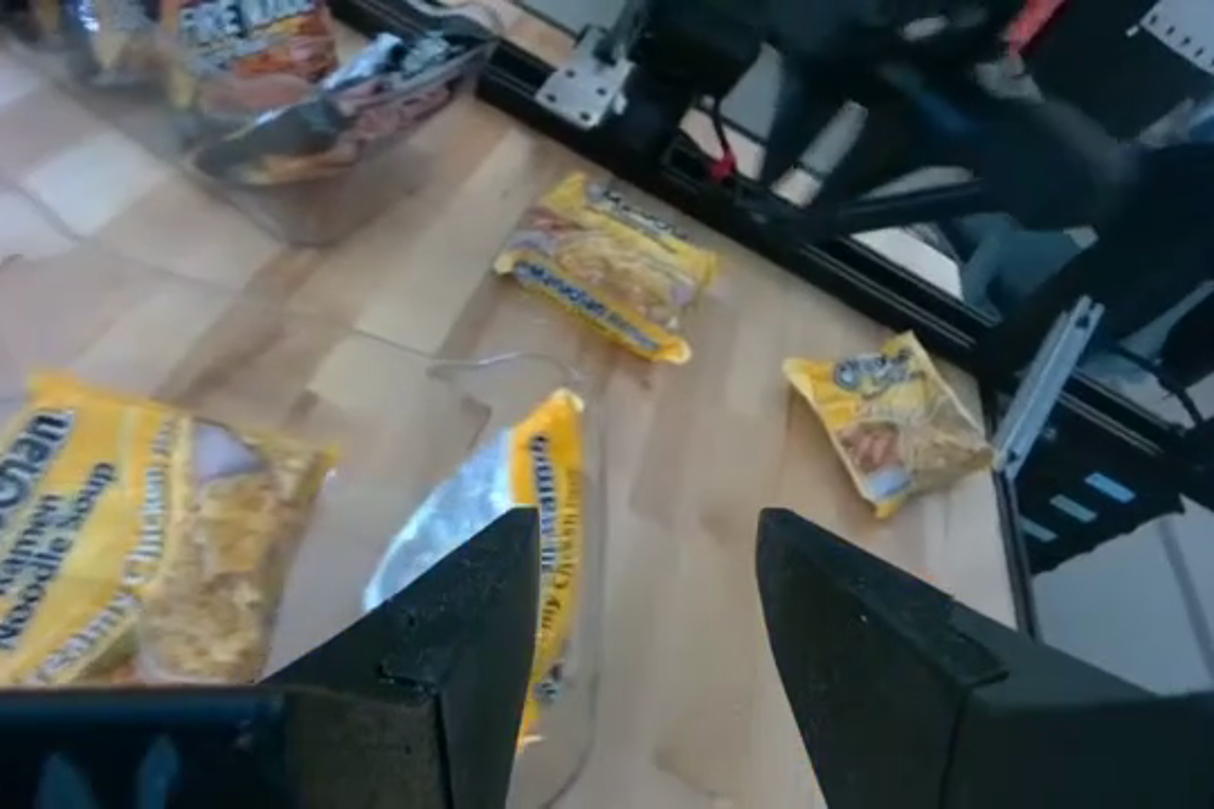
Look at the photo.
Prompt: What width must the gripper clear to close on the yellow Maruchan packet @ 594,255, in metres? Format: JSON
Response: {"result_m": 0.12}

Prompt: Please report the distance between the lens and the yellow Maruchan packet @ 594,255. (Unit: metres) Format: JSON
Response: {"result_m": 0.46}

